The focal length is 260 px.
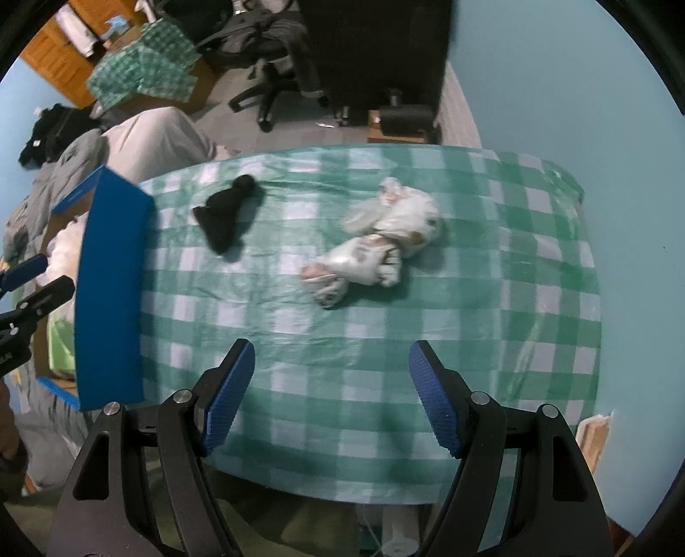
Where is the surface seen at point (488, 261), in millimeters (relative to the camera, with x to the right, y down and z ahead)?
(155, -17, 231)

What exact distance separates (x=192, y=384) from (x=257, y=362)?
9.5cm

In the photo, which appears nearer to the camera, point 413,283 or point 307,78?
point 413,283

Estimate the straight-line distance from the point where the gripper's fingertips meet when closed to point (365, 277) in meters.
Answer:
0.097

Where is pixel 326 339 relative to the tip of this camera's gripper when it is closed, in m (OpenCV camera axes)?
(-0.007, 0.021, 0.117)

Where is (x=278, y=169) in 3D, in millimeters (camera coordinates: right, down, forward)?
(-65, -130, 293)

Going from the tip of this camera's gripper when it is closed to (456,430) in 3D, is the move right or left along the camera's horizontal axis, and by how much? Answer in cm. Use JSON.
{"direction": "right", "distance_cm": 3.6}

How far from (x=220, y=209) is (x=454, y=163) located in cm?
26.4

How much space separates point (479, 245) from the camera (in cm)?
23.6

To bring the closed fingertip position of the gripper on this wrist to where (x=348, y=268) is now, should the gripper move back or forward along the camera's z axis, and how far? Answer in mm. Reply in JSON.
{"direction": "forward", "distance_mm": 83}

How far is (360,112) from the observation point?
1091 millimetres

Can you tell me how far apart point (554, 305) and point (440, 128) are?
1.020m

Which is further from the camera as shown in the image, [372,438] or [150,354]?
[150,354]

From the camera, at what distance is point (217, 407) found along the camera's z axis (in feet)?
0.237

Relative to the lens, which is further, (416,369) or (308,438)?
(308,438)

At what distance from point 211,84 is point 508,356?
2218mm

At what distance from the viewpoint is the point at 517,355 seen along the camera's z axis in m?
0.207

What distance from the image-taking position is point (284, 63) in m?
1.163

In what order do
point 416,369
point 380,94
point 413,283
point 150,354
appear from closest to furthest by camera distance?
point 416,369 < point 413,283 < point 150,354 < point 380,94

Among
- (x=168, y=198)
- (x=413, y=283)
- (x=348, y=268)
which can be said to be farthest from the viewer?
(x=168, y=198)

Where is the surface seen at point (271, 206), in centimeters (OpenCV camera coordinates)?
(-6.9, -8.1, 28.7)

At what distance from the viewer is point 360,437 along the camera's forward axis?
0.220 meters

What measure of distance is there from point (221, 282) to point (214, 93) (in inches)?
74.73

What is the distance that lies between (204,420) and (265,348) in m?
0.194

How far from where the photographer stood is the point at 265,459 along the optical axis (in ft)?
0.751

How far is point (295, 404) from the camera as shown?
0.238 metres

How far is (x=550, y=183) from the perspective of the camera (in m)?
0.228
